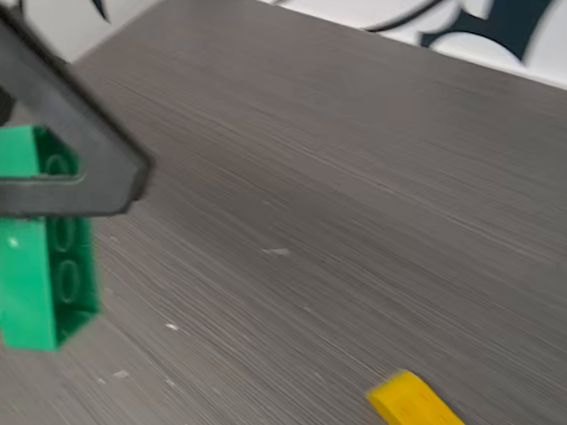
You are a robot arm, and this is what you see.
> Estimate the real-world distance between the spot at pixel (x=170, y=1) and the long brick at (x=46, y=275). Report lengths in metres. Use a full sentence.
The real-world distance between the spot at pixel (x=170, y=1) and the long brick at (x=46, y=275) is approximately 0.750 metres.
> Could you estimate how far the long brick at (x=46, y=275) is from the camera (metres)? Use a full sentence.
From the viewpoint of this photo, the long brick at (x=46, y=275) is 0.126 metres away.
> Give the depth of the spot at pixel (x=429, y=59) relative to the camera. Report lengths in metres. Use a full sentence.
The z-distance from the camera to the spot at pixel (x=429, y=59) is 0.657 metres.
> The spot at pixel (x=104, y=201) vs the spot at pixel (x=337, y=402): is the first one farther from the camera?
No
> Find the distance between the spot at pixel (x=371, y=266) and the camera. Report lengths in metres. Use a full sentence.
Judging by eye, the spot at pixel (x=371, y=266) is 0.459 metres from the camera.
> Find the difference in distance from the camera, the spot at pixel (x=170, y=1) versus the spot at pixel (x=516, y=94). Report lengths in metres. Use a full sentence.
Compared with the spot at pixel (x=516, y=94), the spot at pixel (x=170, y=1) is farther from the lens by 0.176 metres.
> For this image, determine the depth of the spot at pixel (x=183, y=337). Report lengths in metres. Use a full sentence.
Looking through the camera, the spot at pixel (x=183, y=337) is about 0.414 metres away.
